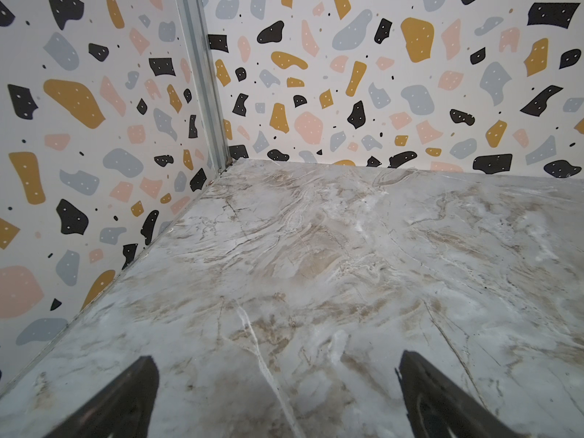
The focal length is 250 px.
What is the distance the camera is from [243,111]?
20.10 inches

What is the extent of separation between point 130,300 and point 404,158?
0.495 metres

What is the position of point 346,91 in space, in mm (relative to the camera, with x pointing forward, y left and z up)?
(455, -96, 210)

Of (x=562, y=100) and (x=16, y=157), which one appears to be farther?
(x=562, y=100)

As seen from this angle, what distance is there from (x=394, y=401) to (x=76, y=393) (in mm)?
244

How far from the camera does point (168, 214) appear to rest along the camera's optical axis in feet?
1.417

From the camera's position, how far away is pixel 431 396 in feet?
0.245

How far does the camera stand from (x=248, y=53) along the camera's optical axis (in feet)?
1.494

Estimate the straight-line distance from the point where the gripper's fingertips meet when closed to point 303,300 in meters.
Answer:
0.154

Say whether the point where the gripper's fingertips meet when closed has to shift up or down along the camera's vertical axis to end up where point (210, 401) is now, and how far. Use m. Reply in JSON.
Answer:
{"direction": "down", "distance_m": 0.072}

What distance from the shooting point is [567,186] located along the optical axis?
39.9 cm

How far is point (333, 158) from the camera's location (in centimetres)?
52.0

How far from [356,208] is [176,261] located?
257 millimetres

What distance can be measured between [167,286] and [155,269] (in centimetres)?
3.5

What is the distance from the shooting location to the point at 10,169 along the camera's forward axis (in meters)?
0.224

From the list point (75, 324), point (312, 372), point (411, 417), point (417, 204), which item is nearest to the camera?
point (411, 417)

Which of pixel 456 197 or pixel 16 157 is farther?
pixel 456 197

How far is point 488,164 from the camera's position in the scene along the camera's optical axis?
1.527 ft

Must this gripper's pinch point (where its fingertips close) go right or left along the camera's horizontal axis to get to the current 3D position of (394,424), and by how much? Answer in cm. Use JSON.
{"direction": "right", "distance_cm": 7.5}

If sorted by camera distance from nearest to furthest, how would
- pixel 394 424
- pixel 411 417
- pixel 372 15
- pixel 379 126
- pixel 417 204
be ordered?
pixel 411 417 < pixel 394 424 < pixel 417 204 < pixel 372 15 < pixel 379 126

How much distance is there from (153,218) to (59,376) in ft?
0.804

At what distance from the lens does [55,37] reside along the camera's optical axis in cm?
25.5

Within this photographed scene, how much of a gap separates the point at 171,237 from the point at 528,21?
0.561 metres

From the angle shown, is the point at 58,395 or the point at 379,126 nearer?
the point at 58,395

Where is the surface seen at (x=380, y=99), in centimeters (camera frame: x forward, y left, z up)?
(45.1, -15.4, 19.4)

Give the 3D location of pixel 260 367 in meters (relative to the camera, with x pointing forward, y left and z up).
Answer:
(0.194, 0.026, -0.113)

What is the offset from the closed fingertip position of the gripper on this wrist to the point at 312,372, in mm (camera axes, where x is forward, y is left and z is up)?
(99, -22, -58)
